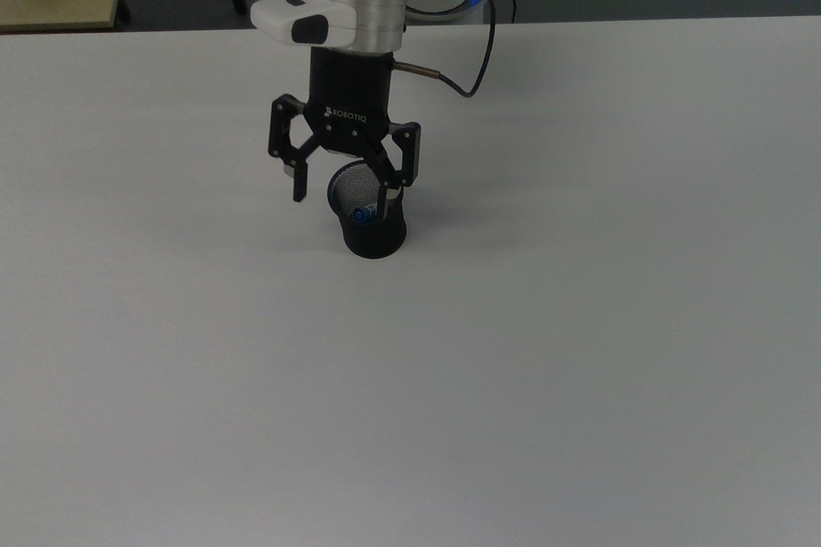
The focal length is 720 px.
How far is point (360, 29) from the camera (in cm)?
61.4
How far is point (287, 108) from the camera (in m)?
0.691
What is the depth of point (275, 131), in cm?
69.9
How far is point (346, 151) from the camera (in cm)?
70.1
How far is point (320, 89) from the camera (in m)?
0.653
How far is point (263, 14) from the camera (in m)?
0.595
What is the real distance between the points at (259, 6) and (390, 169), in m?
0.193
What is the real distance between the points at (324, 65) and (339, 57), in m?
0.016
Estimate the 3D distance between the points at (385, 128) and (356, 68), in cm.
6.9
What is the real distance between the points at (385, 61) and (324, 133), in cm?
9.3
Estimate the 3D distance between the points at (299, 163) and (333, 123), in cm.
6.0
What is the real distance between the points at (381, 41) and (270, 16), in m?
0.094
